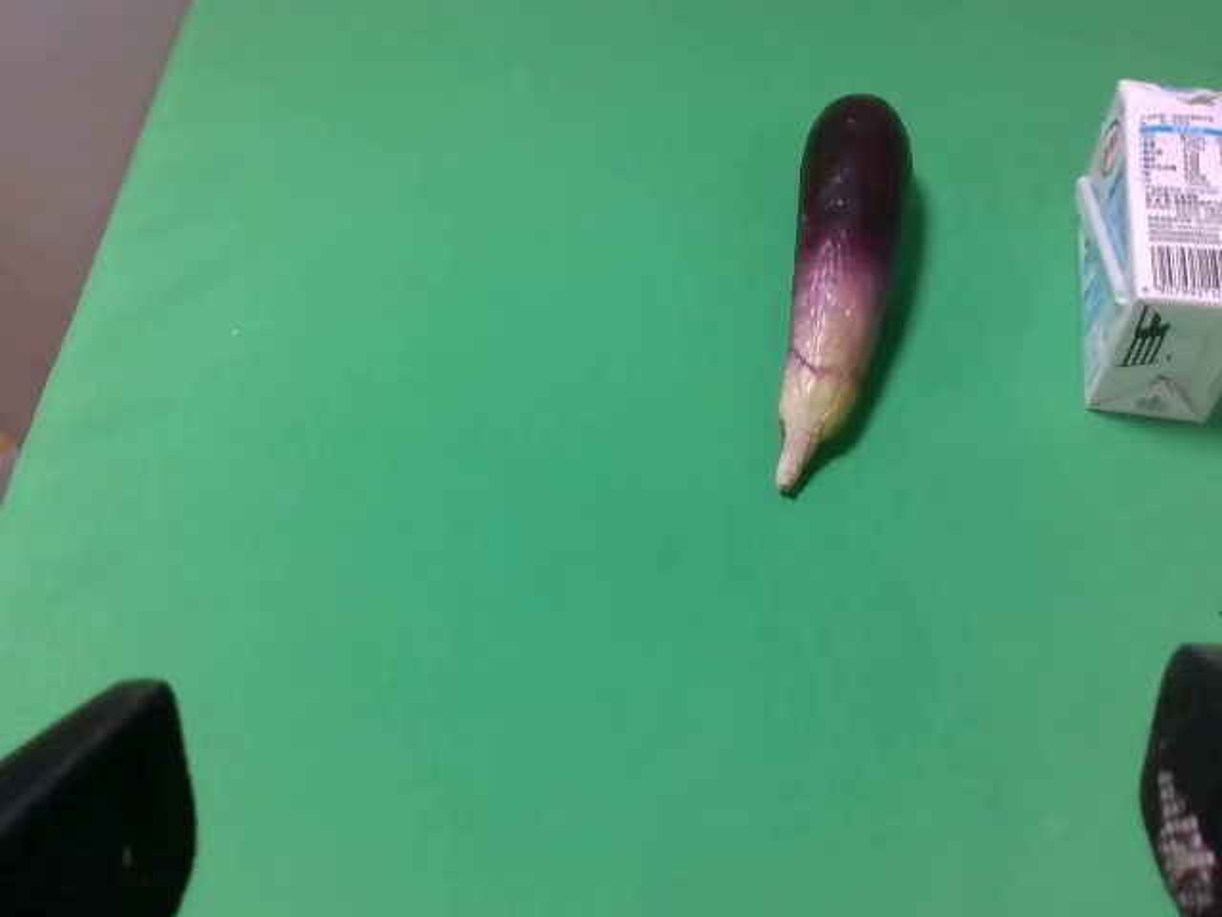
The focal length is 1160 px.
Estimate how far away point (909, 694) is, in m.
0.36
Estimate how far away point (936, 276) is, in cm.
44.9
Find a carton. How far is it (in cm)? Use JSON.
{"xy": [1152, 249], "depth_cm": 37.1}
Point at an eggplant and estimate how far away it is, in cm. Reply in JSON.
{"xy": [844, 268], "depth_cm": 41.1}
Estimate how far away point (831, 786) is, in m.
0.34
